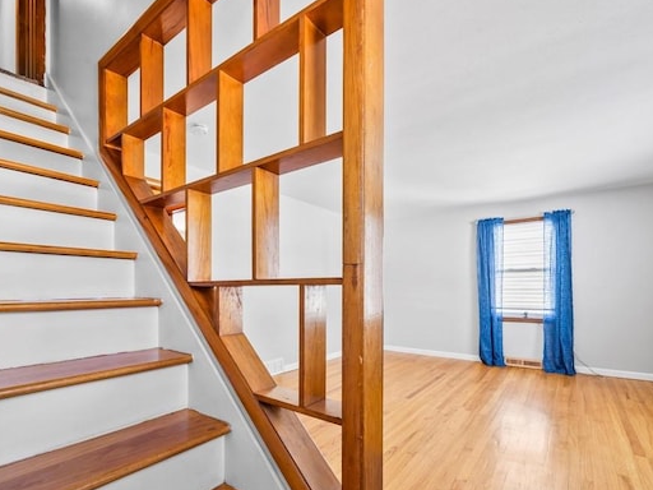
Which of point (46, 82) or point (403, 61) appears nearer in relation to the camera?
point (403, 61)

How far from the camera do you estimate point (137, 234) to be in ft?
4.60

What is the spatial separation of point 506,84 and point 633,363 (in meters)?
4.02

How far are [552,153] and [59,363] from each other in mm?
3696

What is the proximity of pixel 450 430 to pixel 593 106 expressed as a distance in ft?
8.01

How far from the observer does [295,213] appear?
15.6 ft

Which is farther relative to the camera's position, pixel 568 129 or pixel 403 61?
pixel 568 129

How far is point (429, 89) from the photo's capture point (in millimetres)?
2192

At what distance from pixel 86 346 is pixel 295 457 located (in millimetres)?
746

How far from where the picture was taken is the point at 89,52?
6.05ft

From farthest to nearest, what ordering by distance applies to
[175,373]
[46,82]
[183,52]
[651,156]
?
1. [651,156]
2. [46,82]
3. [183,52]
4. [175,373]

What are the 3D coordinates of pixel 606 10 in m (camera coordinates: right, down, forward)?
(1.17, -0.98, 1.58)

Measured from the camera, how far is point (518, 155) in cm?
323

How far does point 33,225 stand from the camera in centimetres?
134

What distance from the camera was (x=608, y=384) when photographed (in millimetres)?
4030

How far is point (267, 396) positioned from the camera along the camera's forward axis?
37.3 inches

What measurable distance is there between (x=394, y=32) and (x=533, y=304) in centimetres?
435

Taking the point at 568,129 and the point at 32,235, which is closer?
the point at 32,235

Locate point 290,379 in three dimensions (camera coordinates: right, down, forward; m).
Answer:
(-0.41, 1.51, 3.92)

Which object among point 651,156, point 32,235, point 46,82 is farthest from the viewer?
point 651,156

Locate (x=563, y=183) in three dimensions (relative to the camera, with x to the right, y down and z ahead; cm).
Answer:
(262, -68, 410)

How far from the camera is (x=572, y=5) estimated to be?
1.55 metres

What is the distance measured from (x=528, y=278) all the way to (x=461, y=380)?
1770 millimetres
